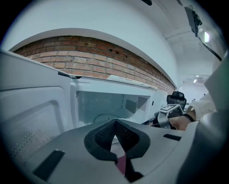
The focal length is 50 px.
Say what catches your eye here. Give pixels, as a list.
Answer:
- door (32,118)

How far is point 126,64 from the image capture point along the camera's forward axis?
0.569 metres

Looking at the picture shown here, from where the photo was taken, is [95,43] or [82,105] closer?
[82,105]

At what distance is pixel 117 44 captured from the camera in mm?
439

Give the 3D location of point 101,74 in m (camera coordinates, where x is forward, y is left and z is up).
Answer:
(0.480, 0.124, 0.163)

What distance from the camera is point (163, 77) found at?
99.2 centimetres

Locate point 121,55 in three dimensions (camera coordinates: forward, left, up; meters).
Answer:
(0.532, -0.078, 0.417)

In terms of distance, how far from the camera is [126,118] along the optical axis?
1.147 feet

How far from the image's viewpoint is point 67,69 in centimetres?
35.6

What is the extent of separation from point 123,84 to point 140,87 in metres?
0.076

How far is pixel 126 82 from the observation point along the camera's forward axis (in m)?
0.172

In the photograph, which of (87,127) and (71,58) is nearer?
(87,127)

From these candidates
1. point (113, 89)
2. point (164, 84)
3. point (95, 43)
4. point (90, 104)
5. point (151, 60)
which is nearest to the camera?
point (113, 89)

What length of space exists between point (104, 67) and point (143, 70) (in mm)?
545

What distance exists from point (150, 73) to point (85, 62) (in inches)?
36.02

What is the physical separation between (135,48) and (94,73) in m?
0.491

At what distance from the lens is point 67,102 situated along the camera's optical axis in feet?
0.275

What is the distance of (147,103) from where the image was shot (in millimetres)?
235
